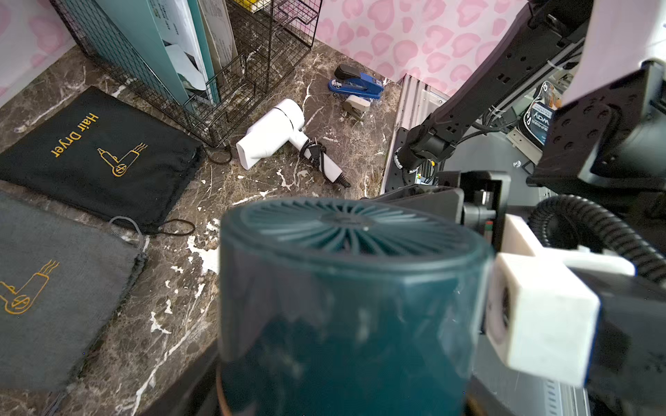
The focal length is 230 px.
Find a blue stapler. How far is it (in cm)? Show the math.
Pixel: (352, 83)
Endpoints: (335, 76), (380, 93)
Size in pixels = √((380 - 335)² + (93 - 76)²) = 48 px
Real size ≈ 13.3 cm
Distance from the camera = focal length · real size / size in pixels = 230 · 13.3 / 48 = 63.7 cm
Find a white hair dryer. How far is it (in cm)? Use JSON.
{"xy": [276, 129], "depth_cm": 46.2}
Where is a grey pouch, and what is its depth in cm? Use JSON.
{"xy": [70, 269], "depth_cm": 35.2}
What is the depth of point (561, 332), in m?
0.071
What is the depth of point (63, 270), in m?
0.348
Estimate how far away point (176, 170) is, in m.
0.429
